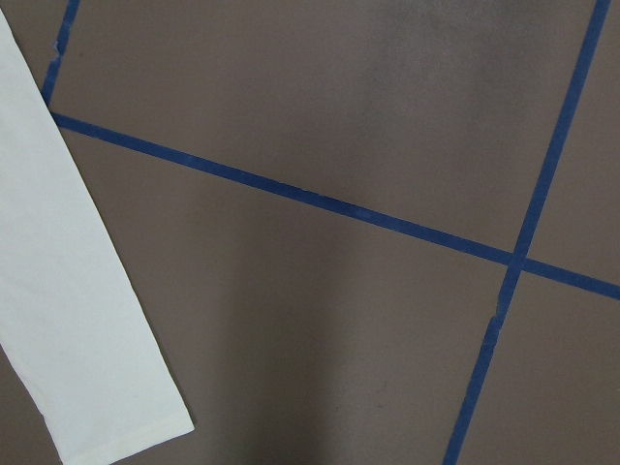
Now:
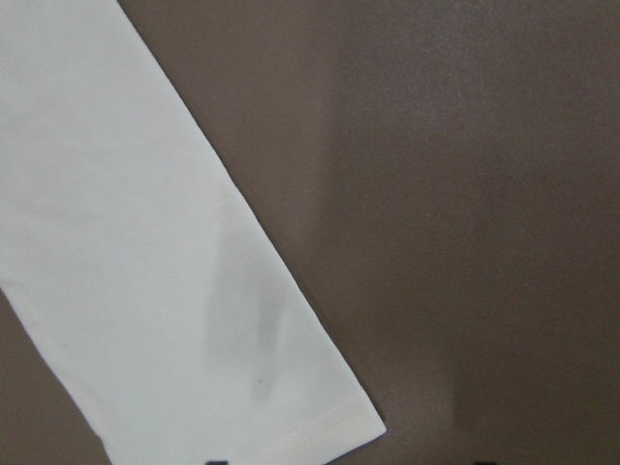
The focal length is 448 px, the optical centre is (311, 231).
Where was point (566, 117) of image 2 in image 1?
[304, 286]
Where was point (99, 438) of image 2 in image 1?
[42, 415]
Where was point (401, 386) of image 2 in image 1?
[206, 407]
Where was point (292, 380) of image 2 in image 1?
[151, 398]
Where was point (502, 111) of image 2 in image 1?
[275, 277]
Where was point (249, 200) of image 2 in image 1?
[141, 299]
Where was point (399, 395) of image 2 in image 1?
[205, 412]
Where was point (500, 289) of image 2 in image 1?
[260, 366]
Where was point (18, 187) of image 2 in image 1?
[6, 267]
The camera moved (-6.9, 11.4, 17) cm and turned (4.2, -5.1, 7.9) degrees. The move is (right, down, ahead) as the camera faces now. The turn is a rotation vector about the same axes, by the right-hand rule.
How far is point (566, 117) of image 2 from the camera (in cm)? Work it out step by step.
Same point in image 1: (304, 286)
Lens distortion: small
With the camera's turn undone = (304, 286) rotated by (-4.2, 5.1, -7.9) degrees = (354, 318)
Disparity in x = 354 - 566 = -212 px
Pixels from centre = 354 - 311 = 43 px
Depth = (focal length × move right - pixels from centre × move ahead) / disparity = (448 × (-6.9) - 43 × 17) / (-212) = (-3091.2 - 731) / (-212) = -3822.2 / (-212) = 18.0 cm
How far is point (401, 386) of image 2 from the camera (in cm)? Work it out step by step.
Same point in image 1: (206, 407)
Lens distortion: small
With the camera's turn undone = (206, 407) rotated by (-4.2, 5.1, -7.9) degrees = (272, 454)
Disparity in x = 272 - 401 = -129 px
Pixels from centre = 272 - 311 = -39 px
Depth = (focal length × move right - pixels from centre × move ahead) / disparity = (448 × (-6.9) - (-39) × 17) / (-129) = (-3091.2 - (-663)) / (-129) = -2428.2 / (-129) = 18.8 cm
